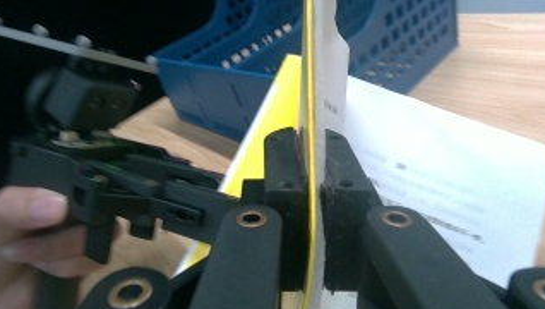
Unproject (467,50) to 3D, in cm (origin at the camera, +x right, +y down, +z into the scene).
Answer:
(21.9, -11.7, 41.4)

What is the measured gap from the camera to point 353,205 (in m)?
0.078

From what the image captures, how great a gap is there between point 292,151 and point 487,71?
1.154 ft

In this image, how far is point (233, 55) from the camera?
1.405 feet

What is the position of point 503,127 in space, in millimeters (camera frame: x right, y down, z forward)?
(184, -21, 297)

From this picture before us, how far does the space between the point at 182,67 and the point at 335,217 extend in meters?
0.350

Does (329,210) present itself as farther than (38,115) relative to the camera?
No

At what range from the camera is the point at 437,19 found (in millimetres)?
382

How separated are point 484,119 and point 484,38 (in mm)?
165

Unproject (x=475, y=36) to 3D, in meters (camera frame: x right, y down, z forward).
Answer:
(0.240, -0.139, 0.434)

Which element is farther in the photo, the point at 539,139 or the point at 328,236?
the point at 539,139

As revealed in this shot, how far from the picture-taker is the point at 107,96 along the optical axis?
20.3 cm

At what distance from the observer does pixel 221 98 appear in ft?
1.205

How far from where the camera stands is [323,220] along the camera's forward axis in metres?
0.080

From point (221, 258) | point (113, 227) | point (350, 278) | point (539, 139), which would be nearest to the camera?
point (221, 258)

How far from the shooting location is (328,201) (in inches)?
3.10

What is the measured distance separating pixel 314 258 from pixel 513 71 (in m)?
0.371

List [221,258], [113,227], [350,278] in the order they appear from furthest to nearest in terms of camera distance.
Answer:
[113,227], [350,278], [221,258]

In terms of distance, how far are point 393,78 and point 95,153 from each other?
0.891ft

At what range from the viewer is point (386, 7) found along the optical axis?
1.052 ft

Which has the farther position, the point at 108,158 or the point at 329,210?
the point at 108,158

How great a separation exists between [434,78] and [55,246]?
1.200ft

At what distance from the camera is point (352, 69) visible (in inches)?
12.20
